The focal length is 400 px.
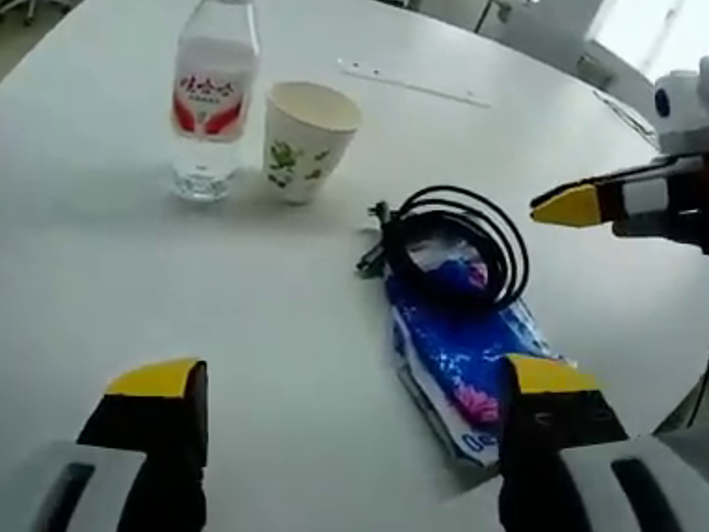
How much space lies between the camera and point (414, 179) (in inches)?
15.44

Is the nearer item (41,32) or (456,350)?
(456,350)

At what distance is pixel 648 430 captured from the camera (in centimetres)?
27.0

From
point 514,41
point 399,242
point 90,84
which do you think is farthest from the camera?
point 514,41

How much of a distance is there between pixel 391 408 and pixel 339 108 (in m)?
0.218

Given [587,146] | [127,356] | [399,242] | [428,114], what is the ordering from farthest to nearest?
[587,146] > [428,114] > [399,242] > [127,356]

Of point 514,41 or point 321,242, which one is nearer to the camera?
point 321,242

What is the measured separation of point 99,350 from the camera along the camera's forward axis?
18.4 cm

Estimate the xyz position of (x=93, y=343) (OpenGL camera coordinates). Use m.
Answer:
(-0.146, -0.051, -0.185)

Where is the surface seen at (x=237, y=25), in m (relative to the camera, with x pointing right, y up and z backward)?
(-0.069, 0.135, -0.187)

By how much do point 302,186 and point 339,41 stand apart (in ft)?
1.462

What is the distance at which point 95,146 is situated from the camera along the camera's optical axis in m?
0.271

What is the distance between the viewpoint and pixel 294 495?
0.584 feet

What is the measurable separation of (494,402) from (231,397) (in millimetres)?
154

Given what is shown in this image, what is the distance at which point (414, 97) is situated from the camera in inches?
21.25

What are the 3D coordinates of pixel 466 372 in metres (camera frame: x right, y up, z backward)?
(0.070, -0.070, -0.239)

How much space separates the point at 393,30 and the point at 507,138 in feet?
1.374

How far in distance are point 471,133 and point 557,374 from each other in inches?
19.37

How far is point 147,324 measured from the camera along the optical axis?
0.207 m

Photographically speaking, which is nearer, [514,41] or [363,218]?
[363,218]

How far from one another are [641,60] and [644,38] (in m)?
0.173

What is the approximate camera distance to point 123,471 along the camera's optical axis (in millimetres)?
60

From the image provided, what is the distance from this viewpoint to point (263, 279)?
25.7 centimetres
